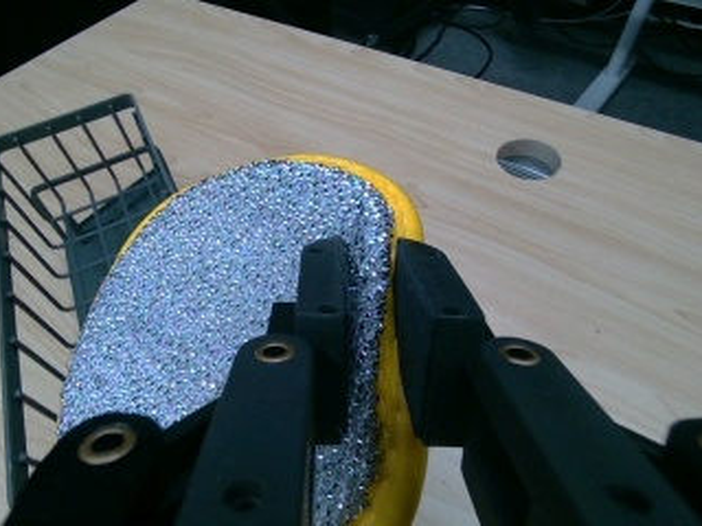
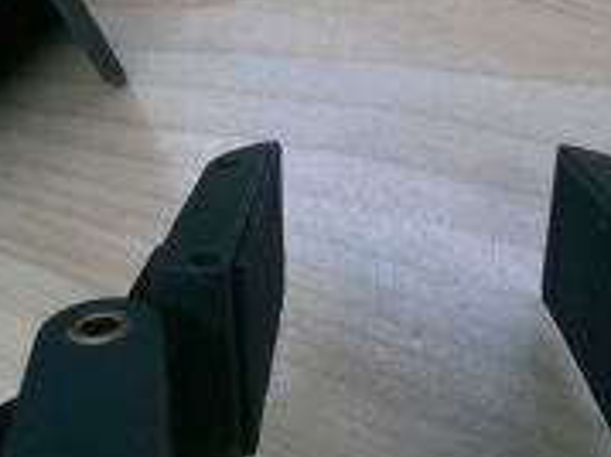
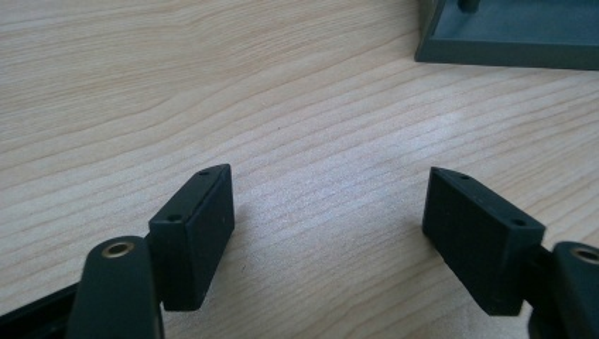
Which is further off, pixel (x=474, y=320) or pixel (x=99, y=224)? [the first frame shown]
pixel (x=99, y=224)
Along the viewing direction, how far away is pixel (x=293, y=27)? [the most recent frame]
6.3 inches
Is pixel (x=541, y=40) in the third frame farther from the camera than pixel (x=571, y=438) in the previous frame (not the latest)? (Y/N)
Y
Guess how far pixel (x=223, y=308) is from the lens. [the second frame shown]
3.0 inches
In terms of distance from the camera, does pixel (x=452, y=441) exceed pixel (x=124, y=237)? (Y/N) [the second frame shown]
N
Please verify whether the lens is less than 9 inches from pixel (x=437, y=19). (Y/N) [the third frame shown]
Y
